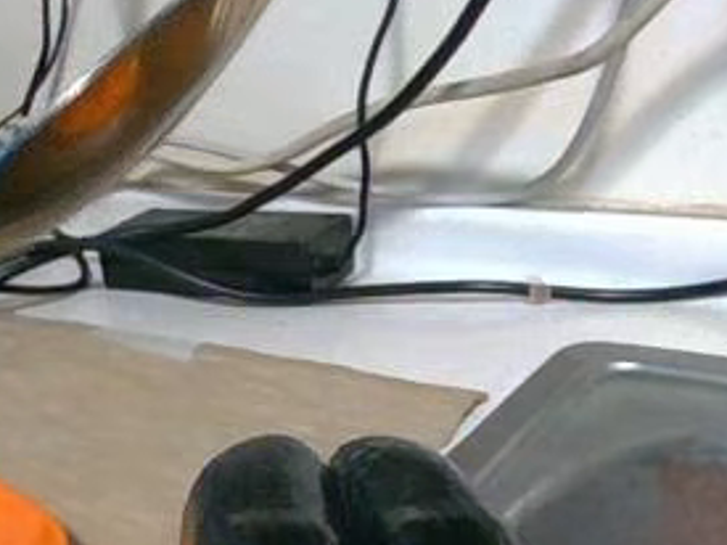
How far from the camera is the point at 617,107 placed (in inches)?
19.65

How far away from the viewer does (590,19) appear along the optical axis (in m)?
0.49

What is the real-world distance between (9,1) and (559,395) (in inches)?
17.59

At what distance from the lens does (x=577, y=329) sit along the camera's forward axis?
0.48 meters

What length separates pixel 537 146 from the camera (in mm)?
525

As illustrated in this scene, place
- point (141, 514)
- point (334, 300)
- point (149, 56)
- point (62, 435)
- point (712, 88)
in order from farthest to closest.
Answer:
point (334, 300)
point (712, 88)
point (62, 435)
point (141, 514)
point (149, 56)

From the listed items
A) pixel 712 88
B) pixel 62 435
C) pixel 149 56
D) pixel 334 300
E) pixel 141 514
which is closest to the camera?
pixel 149 56

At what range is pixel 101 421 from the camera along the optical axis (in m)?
0.42

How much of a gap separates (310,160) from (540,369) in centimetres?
15.7

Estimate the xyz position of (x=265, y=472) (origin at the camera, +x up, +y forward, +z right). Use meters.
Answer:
(-0.017, 0.087, -0.008)

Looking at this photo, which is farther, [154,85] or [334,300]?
[334,300]

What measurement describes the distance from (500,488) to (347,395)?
0.09 metres

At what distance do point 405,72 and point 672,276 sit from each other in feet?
0.52

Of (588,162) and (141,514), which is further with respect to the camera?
(588,162)

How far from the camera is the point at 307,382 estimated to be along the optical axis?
1.458 feet

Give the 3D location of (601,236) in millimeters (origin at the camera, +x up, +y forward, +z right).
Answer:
(15, 514, 109)

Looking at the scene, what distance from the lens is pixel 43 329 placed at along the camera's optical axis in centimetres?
53.4

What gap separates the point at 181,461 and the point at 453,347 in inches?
5.69

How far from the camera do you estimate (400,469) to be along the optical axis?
0.294 feet

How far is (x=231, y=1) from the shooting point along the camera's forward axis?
0.14 metres

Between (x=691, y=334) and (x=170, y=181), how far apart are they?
0.995ft

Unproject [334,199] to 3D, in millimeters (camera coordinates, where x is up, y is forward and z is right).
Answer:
(37, 562, -17)
